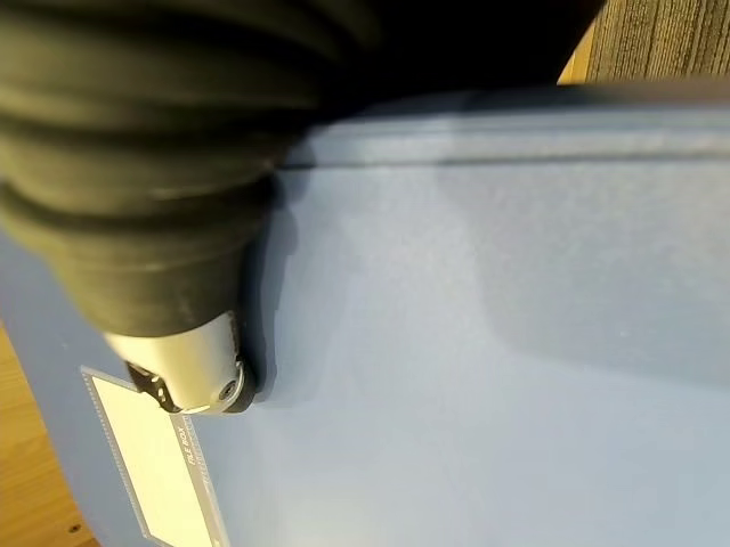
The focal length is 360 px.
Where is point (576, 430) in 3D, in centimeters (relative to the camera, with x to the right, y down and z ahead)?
(4.0, 2.4, 6.2)

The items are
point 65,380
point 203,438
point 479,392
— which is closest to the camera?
point 479,392

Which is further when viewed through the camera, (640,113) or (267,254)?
(267,254)

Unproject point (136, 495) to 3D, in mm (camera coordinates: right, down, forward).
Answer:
(-90, 87, 152)

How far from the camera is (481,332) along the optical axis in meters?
0.063

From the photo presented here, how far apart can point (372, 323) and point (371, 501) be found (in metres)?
0.051

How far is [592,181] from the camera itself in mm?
50

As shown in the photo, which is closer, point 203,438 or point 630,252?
point 630,252

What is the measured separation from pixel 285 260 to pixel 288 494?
73 millimetres

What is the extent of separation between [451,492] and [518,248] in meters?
0.056

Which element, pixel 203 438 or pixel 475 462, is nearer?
pixel 475 462

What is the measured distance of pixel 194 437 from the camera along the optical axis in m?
0.118

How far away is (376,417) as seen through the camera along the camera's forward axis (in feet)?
0.267

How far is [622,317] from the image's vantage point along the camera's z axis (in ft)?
0.173

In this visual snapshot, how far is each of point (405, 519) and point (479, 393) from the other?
0.143 feet

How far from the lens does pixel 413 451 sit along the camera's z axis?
0.080 metres

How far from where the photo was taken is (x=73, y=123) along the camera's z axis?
1.93 inches

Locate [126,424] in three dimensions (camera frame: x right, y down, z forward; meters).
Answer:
(-0.083, 0.051, 0.134)

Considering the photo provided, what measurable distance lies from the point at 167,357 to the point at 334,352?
3.4 centimetres

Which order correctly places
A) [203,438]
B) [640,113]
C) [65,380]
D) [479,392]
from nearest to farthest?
[640,113]
[479,392]
[203,438]
[65,380]

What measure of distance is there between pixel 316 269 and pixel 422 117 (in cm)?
3.4

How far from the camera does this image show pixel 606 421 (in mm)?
59

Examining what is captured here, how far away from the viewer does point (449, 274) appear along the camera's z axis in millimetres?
62
